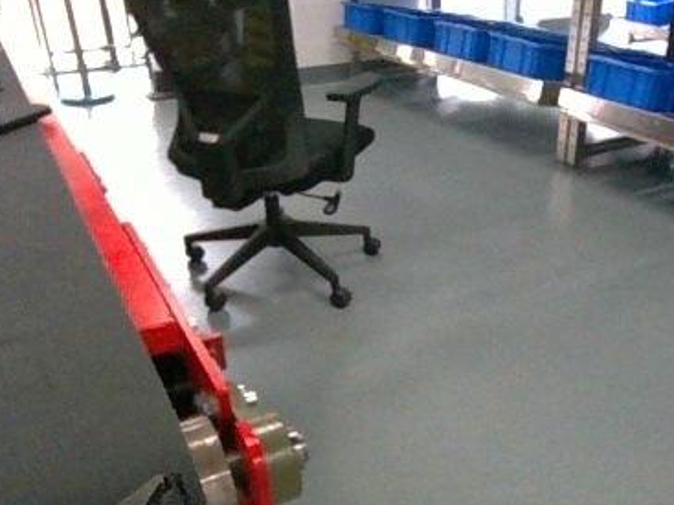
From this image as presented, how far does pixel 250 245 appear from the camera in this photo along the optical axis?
90.30 inches

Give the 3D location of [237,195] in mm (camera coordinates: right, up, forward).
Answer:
(-267, 151, 2081)

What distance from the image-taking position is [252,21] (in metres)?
1.871

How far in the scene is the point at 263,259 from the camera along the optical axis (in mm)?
2492

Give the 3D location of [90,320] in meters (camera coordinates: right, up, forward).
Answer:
(-0.193, -0.055, 0.602)

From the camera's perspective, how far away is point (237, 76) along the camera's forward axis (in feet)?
6.525

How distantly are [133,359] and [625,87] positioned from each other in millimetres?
2668

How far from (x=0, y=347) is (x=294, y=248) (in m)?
1.745

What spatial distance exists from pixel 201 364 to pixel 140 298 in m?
0.118

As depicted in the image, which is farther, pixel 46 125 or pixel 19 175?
pixel 46 125

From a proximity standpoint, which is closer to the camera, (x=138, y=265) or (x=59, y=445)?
(x=59, y=445)

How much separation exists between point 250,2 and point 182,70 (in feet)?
0.986

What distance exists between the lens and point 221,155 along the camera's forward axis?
2012 millimetres

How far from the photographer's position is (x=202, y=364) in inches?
21.34

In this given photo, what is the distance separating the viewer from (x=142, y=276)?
0.679 metres

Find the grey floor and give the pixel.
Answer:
(548, 371)

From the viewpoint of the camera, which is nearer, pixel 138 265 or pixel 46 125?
pixel 138 265

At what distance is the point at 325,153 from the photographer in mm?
2137
